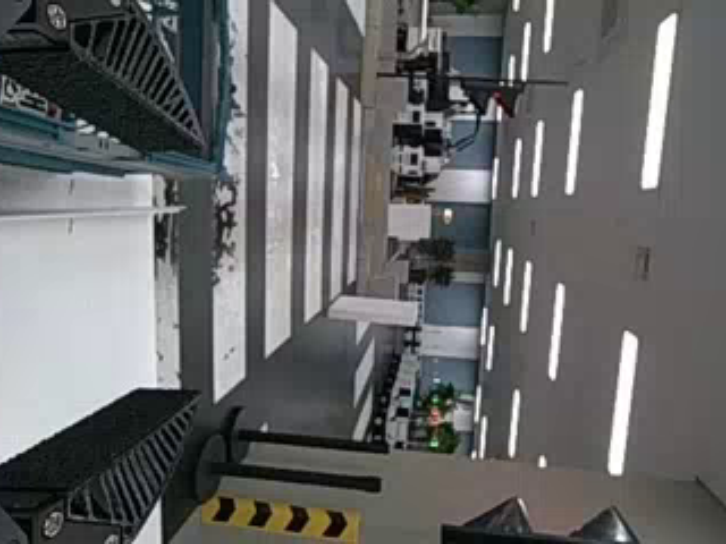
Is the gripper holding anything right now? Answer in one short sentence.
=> No, there is nothing between its two black fingers.
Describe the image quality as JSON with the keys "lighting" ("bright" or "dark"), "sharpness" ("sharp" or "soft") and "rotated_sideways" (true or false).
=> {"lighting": "bright", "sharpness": "soft", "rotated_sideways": true}
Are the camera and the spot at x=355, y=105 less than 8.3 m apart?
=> yes
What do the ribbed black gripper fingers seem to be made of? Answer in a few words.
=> Black plastic or rubber
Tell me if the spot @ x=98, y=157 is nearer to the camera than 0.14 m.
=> no
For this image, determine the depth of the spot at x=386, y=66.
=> approx. 6.47 m
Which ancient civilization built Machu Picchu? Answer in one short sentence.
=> Machu Picchu was built by the Inca.
